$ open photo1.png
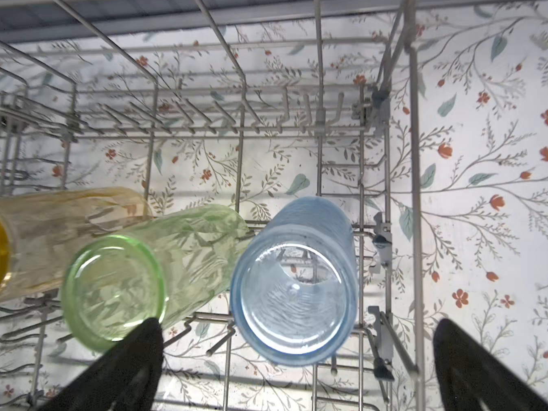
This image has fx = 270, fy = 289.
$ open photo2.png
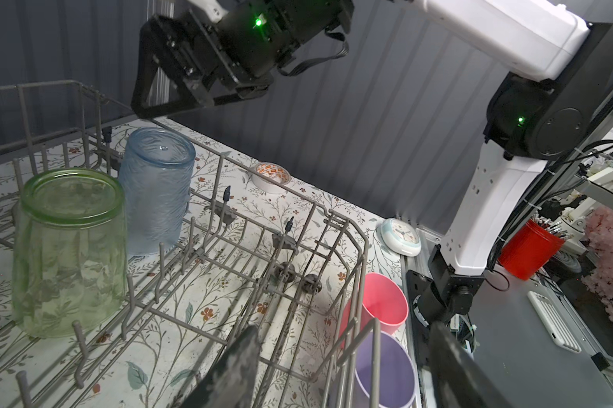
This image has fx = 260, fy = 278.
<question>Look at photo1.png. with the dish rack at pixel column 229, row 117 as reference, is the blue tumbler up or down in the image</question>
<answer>down</answer>
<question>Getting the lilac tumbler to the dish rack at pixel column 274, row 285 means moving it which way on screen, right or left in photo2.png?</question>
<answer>left</answer>
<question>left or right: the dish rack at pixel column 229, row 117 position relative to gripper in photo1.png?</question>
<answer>left</answer>
